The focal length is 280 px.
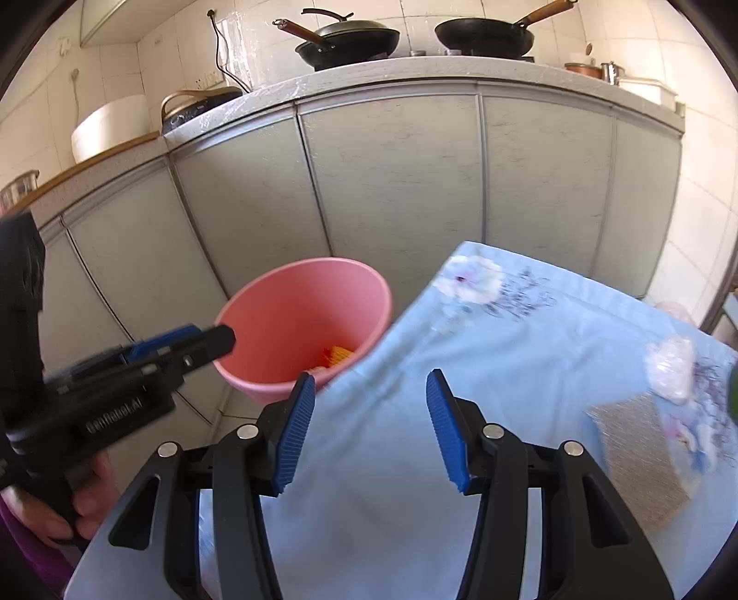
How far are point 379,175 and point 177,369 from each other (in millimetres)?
584

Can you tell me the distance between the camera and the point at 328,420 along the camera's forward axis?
211 mm

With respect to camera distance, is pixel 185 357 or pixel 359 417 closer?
pixel 185 357

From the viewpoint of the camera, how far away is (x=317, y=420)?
0.691ft

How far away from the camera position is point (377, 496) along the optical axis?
0.16 metres

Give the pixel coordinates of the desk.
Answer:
(461, 393)

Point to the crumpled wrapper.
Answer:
(668, 369)

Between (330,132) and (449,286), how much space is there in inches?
17.57

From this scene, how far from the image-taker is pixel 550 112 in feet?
1.43

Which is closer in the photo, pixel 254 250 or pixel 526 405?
pixel 526 405

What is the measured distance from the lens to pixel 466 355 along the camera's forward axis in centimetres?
24.4

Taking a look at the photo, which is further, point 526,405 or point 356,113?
point 356,113

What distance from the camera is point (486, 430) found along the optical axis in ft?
0.24

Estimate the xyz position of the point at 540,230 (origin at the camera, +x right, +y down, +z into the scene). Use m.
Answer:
(0.450, -0.195, 0.633)

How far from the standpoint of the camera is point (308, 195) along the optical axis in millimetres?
623

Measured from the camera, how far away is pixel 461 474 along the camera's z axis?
65 mm

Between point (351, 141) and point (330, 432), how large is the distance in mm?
562

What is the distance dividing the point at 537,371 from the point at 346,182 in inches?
21.70

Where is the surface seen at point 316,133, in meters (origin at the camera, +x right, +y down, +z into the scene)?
(-0.115, -0.370, 0.529)
